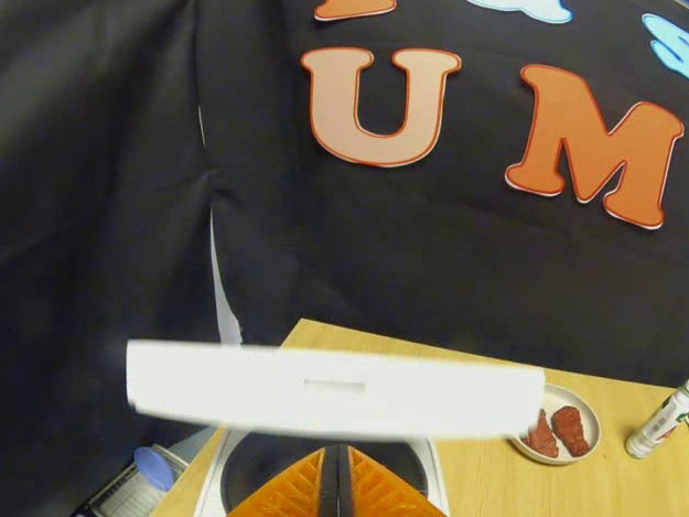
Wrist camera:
* **range to the white rice cooker located at (x=432, y=465):** 11.3 in
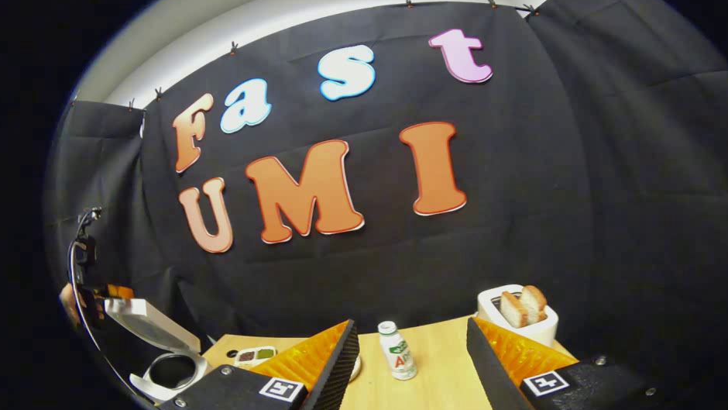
* **range to pixel (x=278, y=286):** 32.1 in
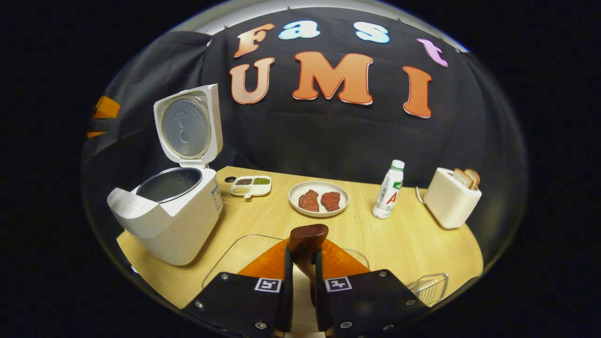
* **range to pixel (x=423, y=182):** 23.9 in
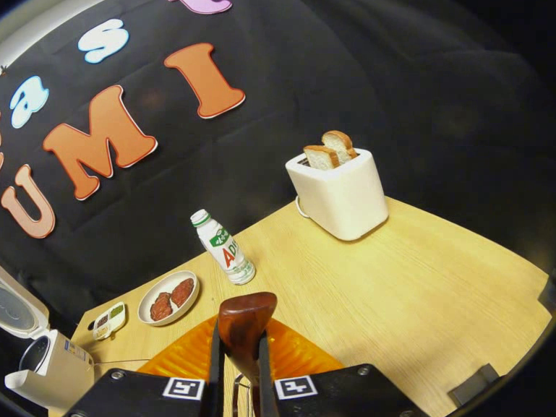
* **range to the dark wooden spoon located at (x=246, y=314):** 3.9 in
